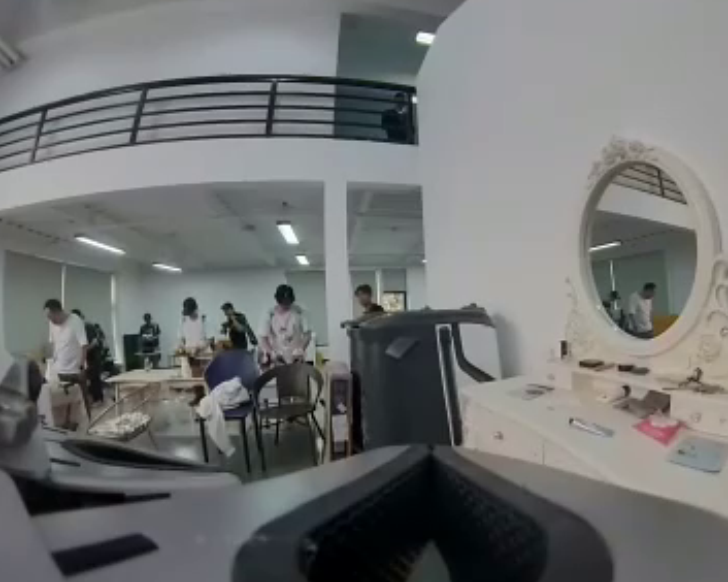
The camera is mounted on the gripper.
Query: Would the surface at <483, 54> be more than 10 feet from the camera in this shot? Yes or no?
Result: No
Query: Would the surface at <159, 133> be more than 15 feet from the camera in this shot? Yes or no?
Result: No
Query: Would the surface at <322, 393> be more than 14 feet from the camera in this shot? Yes or no?
Result: No
